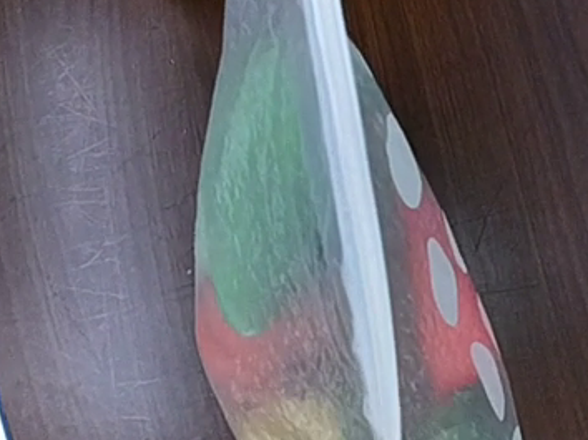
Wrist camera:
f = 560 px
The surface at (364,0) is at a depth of 357 mm.
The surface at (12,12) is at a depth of 367 mm.
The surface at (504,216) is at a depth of 339 mm.
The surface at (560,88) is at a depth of 346 mm.
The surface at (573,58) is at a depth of 348 mm.
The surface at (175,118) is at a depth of 353 mm.
